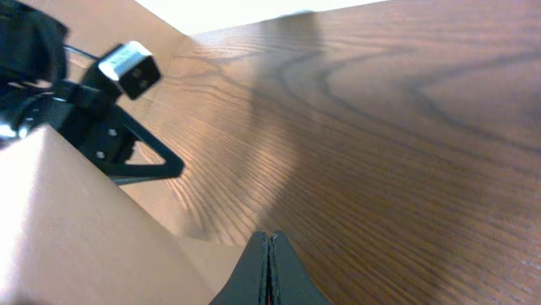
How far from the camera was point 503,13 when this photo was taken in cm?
20.5

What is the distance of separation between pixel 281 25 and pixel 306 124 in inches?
7.75

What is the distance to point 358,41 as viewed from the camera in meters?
0.299

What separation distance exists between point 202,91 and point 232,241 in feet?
1.077

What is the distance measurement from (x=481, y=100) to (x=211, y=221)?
0.328 meters

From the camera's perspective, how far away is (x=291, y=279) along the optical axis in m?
0.061

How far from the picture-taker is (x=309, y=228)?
26.5 cm

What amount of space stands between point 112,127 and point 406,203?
0.247 m

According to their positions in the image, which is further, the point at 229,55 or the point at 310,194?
the point at 229,55

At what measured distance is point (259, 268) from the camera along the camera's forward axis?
0.066m

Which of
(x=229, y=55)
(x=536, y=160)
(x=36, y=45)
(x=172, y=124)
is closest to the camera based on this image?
(x=536, y=160)

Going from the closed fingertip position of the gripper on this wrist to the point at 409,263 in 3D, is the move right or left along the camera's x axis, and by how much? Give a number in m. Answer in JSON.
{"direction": "right", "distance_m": 0.102}

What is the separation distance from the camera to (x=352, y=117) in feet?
0.894

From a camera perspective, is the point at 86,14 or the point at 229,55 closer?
the point at 229,55

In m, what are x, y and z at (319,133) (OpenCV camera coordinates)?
(0.056, -0.019, 0.297)

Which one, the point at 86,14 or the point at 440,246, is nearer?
the point at 440,246

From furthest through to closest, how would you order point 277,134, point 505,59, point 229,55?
point 229,55 > point 277,134 > point 505,59

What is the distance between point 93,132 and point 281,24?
0.314 metres

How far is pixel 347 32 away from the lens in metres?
0.316

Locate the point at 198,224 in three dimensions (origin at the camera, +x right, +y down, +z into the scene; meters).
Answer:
(-0.103, 0.108, 0.406)

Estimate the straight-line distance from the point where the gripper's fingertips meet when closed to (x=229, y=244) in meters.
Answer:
0.264

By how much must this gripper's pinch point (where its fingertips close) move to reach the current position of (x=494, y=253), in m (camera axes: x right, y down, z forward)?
(0.138, 0.027, 0.071)

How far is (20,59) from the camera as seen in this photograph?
23.4cm

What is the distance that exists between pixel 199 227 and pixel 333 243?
0.745 feet

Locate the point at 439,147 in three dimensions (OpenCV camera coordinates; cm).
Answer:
(13.0, -0.3, 20.6)

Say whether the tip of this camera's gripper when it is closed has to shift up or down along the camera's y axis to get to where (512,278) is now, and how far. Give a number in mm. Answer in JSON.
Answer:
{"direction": "down", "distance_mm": 38}

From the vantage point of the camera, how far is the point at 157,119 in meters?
0.693
